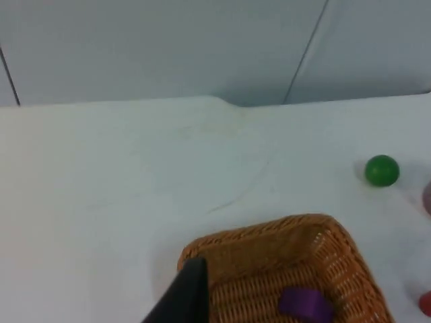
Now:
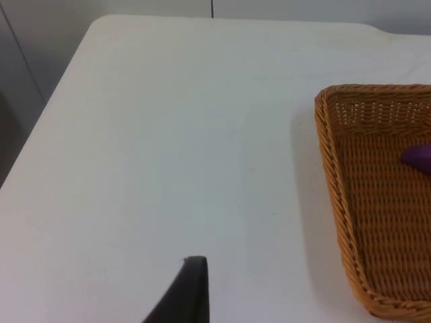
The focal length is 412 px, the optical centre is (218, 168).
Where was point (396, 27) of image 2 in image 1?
[246, 98]
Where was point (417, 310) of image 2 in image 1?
out of view
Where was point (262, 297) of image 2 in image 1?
out of view
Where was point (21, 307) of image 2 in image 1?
out of view
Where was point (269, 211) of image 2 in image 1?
out of view
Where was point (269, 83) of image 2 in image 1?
[115, 211]
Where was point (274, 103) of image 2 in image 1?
[126, 245]
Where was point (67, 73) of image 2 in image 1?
out of view
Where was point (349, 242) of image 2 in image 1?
out of view
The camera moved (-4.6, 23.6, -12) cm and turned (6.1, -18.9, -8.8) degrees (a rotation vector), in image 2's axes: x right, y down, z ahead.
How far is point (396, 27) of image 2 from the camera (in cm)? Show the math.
Same point in image 1: (246, 98)
Lens distortion: small
With the camera's turn undone = (246, 98) rotated by (-6.1, 18.9, 8.8) degrees = (397, 155)
Parallax in y = 155 - 27 = 128 px
Pixels from centre = 155 - 168 = -13 px
Depth = (focal length × move down - pixels from centre × move ahead) / parallax = (412 × 23.6 - (-13) × (-12)) / 128 = (9723.2 - 156) / 128 = 9567.2 / 128 = 74.7 cm
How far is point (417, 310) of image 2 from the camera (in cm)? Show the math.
Same point in image 1: out of view, so can't triangulate
Depth by eye ≈ 35.7 cm
